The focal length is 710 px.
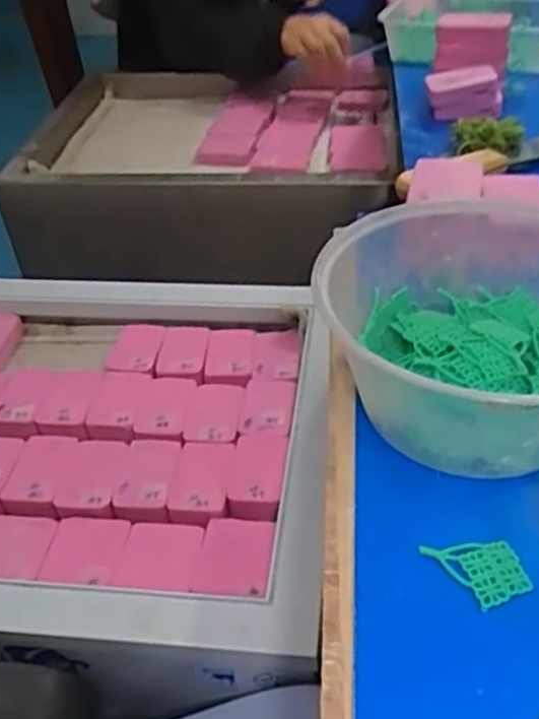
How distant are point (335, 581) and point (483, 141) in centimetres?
44.8

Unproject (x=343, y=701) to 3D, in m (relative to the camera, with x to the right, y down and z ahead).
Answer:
(0.028, 0.129, 0.264)

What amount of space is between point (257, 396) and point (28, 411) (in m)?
0.207

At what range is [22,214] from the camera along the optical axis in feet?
2.940

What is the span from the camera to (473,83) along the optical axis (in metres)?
0.678

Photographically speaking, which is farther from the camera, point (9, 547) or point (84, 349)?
point (84, 349)

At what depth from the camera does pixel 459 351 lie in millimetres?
364

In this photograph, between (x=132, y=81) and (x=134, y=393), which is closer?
(x=134, y=393)

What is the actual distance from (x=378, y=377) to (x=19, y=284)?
1.844 feet

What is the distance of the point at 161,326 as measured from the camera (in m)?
0.747

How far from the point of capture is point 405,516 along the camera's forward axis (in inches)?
12.80

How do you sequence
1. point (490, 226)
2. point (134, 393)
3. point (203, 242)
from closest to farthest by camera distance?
point (490, 226)
point (134, 393)
point (203, 242)

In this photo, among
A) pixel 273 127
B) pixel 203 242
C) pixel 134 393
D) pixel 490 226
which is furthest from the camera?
pixel 273 127

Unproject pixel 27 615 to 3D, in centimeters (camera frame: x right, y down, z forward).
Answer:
(-16.1, 17.1, 47.1)

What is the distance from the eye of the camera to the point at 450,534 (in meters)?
0.314

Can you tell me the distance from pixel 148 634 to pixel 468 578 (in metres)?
0.244

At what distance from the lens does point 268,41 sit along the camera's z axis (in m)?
0.995

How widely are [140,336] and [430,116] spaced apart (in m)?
0.378

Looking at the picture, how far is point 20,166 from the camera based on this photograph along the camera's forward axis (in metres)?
0.857

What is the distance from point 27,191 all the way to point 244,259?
0.888ft

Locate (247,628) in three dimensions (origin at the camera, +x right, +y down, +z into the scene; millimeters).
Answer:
(-14, 175, 457)

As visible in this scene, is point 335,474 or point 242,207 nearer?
point 335,474

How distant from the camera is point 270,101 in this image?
1.098 m
